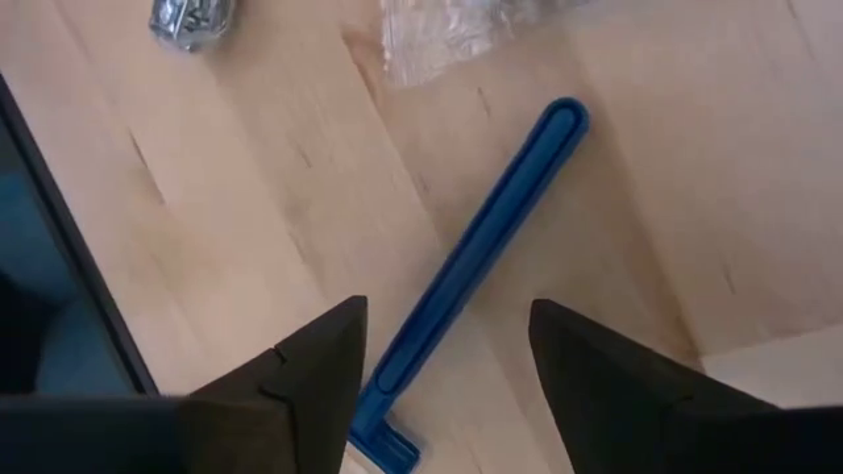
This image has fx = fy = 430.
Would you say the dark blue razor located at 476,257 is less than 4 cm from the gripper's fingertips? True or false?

true

